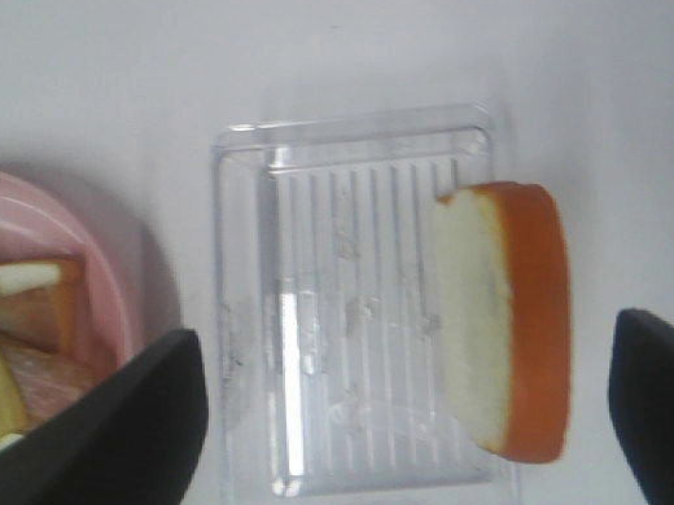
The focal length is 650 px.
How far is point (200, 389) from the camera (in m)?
0.119
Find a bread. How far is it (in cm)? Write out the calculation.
Location: (500, 244)
Edge pixels: (498, 182), (513, 459)
Span in the image = √((513 − 498)² + (459 − 182)²) = 277 px
Physical span ≈ 9.4 cm
Distance = focal length × physical span ÷ span in the image = 650 × 9.4 ÷ 277 = 22.1 cm
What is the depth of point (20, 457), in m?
0.078
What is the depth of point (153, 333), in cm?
35.0
